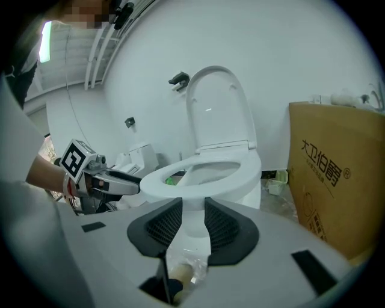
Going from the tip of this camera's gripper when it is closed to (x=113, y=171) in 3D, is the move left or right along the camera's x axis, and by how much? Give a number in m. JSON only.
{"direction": "left", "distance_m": 0.209}

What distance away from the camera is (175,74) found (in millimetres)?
654

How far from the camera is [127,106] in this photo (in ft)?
4.033

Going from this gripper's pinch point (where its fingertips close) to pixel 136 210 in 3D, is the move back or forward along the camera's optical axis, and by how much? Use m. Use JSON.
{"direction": "back", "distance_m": 0.041}

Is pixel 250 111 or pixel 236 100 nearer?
pixel 250 111

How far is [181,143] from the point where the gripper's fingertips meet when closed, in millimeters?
956

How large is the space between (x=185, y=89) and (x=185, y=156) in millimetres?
729

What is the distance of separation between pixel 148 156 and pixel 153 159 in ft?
0.249

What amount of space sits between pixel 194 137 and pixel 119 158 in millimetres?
1620

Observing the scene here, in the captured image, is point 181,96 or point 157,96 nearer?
point 181,96

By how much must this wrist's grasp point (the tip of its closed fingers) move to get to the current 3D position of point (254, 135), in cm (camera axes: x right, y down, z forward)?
(31.8, -14.6, 29.9)

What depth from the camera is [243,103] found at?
16.11 inches

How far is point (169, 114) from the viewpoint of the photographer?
94.6 cm

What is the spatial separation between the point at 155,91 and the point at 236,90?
89.8cm

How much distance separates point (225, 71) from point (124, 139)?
219.0 centimetres

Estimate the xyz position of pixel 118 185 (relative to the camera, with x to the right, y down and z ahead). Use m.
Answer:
(-0.144, 0.062, 0.143)

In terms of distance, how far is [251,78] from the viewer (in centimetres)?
48.1

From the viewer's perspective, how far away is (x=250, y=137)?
442 millimetres

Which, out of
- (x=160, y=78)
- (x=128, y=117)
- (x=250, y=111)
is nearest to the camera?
(x=250, y=111)

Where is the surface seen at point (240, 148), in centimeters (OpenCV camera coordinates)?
(25.9, -2.5, 46.9)

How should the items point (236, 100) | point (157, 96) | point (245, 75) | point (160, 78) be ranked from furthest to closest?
point (157, 96)
point (160, 78)
point (245, 75)
point (236, 100)

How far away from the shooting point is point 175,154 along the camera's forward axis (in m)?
1.158

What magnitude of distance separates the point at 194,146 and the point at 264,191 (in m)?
0.694

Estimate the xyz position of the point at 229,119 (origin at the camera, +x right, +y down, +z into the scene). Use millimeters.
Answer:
(210, -197, 489)

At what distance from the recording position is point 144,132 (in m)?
1.275

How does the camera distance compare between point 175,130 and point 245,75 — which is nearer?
point 245,75

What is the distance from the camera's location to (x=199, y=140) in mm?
619
